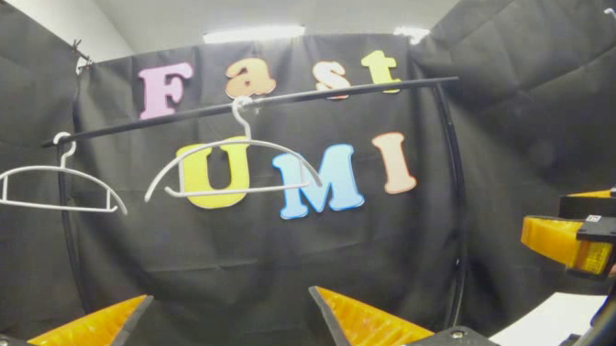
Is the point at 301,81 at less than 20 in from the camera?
no

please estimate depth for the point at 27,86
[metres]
~0.730 m

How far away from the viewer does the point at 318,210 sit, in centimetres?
~117.6 cm

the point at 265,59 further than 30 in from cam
yes

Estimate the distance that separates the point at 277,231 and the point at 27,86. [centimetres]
~125.8 cm

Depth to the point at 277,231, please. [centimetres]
~113.3 cm

